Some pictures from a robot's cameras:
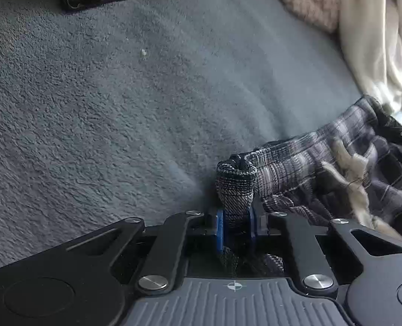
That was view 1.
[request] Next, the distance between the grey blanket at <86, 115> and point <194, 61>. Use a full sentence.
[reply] The distance from the grey blanket at <86, 115> to point <194, 61> is 9.6 cm.
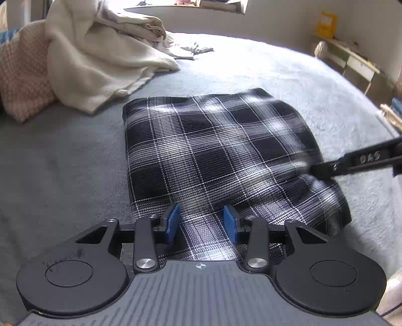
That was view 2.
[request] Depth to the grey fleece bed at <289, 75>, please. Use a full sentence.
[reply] The grey fleece bed at <289, 75> sits 46.9 cm from the camera.
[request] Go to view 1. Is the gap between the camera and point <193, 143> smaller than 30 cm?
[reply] Yep.
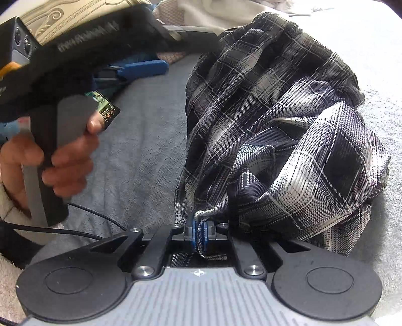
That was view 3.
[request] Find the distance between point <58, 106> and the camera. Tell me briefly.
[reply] In camera coordinates, point <58, 106> has a depth of 9.5 cm.
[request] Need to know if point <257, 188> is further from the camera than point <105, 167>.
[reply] Nope.
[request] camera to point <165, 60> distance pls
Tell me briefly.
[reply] Measured from the camera, point <165, 60> is 48.8 cm away.
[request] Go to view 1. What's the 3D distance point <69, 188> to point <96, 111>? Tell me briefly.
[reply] Going straight from point <69, 188> to point <96, 111> covers 4.6 cm.
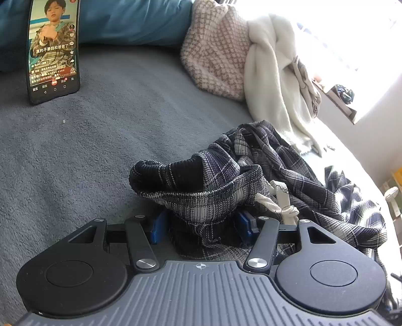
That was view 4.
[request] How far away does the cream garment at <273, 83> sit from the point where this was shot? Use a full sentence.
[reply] Judging by eye, the cream garment at <273, 83> is 32.4 cm from the camera.
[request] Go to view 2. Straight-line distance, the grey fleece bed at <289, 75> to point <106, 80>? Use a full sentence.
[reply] distance from the grey fleece bed at <289, 75> to point <106, 80> is roughly 48.3 cm
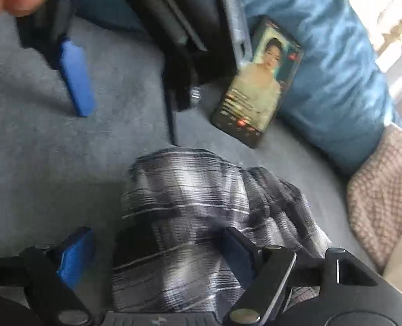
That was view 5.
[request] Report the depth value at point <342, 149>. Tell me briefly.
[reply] Point <342, 149> is at a depth of 47.7 cm.
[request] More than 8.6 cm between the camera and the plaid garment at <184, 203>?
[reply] Yep.
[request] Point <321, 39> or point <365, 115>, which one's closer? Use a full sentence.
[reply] Of point <321, 39> and point <365, 115>, the one nearer the lens is point <321, 39>.
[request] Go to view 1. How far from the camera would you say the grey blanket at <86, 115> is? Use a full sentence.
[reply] The range from the camera to the grey blanket at <86, 115> is 13.9 cm.
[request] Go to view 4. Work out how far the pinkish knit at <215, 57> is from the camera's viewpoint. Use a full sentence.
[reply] Relative to the camera, the pinkish knit at <215, 57> sits at a depth of 34.3 cm.
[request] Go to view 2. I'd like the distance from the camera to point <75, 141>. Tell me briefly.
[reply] The camera sees point <75, 141> at a depth of 21.7 cm.
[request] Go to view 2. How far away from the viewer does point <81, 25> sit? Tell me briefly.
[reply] Point <81, 25> lies at roughly 28.0 cm from the camera.
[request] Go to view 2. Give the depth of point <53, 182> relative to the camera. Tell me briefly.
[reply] The distance from the camera to point <53, 182> is 17.2 cm.
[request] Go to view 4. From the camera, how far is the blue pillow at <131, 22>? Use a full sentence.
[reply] From the lens, the blue pillow at <131, 22> is about 23.6 cm away.
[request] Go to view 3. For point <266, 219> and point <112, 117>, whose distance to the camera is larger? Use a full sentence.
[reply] Of the two, point <266, 219> and point <112, 117>, the farther is point <112, 117>.
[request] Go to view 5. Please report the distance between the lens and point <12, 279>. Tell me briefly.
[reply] The range from the camera to point <12, 279> is 6.9 cm.
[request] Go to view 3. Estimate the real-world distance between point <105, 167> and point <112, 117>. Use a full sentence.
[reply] The direct distance between point <105, 167> and point <112, 117> works out to 21.5 cm.
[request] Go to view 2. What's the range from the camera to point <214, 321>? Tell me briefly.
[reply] In camera coordinates, point <214, 321> has a depth of 3.8 cm.
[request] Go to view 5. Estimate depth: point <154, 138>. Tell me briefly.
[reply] The distance between the lens and point <154, 138> is 23.3 cm.
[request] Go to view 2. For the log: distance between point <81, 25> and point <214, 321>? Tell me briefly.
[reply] The distance from point <81, 25> to point <214, 321> is 53.1 cm.
